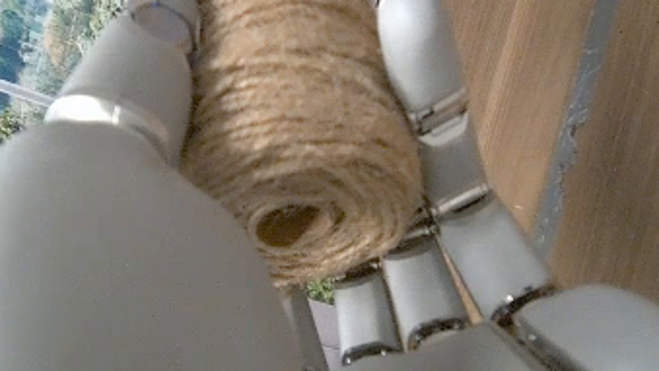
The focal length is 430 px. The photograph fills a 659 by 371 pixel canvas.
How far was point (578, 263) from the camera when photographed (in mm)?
261

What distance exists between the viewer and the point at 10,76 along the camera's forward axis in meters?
0.423

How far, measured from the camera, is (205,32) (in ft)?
0.338

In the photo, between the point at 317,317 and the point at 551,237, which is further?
the point at 317,317

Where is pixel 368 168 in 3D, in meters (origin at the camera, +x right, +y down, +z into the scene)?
(0.008, -0.003, 0.095)

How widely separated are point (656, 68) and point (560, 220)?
86 millimetres

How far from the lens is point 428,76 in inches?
4.06

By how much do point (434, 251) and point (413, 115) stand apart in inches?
1.62

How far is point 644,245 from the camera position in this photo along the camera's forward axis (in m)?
0.230

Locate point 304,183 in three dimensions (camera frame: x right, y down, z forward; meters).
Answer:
(-0.006, 0.000, 0.093)

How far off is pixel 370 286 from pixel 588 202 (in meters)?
0.194

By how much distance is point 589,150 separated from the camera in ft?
0.926

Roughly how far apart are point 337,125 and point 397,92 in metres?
0.021

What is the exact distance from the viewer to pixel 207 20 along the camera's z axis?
0.104 meters

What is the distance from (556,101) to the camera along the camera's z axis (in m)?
0.324

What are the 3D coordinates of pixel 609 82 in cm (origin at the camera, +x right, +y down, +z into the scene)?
(16.6, -5.4, 28.6)

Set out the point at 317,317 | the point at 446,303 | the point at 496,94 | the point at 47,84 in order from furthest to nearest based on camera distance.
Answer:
the point at 317,317, the point at 47,84, the point at 496,94, the point at 446,303

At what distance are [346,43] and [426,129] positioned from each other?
27 millimetres

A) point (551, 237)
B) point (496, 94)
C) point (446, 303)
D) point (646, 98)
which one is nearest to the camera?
point (446, 303)

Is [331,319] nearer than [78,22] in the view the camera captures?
No

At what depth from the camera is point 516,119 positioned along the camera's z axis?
0.359 metres

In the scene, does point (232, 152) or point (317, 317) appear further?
point (317, 317)
